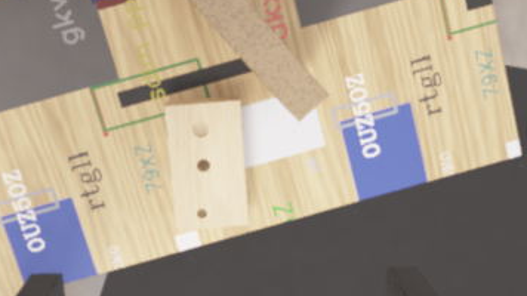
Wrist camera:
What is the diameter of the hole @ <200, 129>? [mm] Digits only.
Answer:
12
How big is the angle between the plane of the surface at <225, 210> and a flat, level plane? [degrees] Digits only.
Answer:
0
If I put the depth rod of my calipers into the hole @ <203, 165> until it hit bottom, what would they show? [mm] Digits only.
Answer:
11
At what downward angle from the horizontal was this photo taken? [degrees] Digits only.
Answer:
74
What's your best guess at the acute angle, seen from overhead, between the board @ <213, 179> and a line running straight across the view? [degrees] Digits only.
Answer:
87
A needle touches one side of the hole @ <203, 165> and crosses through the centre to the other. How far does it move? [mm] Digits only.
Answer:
10
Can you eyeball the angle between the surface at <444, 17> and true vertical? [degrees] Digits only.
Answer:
90
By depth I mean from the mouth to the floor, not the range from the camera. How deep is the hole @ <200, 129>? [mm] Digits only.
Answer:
4
